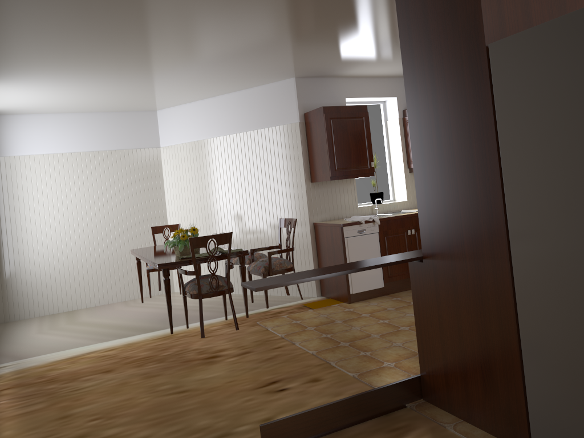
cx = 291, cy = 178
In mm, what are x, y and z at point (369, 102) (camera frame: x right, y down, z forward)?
(967, -948, 6309)

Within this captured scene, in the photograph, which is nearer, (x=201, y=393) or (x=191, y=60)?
(x=201, y=393)

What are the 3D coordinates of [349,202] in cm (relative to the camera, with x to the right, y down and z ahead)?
(67, 27, 582)

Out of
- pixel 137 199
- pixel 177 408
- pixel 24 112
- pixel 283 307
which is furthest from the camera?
pixel 137 199

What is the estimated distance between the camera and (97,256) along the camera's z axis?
20.9 feet

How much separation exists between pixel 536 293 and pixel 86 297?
5.64 m

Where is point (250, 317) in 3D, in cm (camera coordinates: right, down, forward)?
(-41, 137, 498)

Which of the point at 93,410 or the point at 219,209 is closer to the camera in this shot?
the point at 93,410

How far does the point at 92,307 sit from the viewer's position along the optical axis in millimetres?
6273

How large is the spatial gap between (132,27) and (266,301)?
2.48 meters

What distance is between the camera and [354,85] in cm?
595

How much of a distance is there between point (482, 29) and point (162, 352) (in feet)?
11.2

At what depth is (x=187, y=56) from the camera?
4354mm

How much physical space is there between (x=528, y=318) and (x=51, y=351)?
13.4 feet

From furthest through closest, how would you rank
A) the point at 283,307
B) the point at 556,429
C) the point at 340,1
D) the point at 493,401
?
the point at 283,307 → the point at 340,1 → the point at 493,401 → the point at 556,429

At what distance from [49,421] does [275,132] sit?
363cm

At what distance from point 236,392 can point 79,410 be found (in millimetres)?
973

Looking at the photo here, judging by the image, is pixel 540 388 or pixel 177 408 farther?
pixel 177 408

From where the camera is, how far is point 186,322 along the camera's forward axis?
4015 millimetres

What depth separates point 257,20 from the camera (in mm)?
3618

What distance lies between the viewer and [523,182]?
2048mm

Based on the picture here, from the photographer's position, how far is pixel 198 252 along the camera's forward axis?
4323 mm

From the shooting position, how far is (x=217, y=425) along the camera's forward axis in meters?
2.73
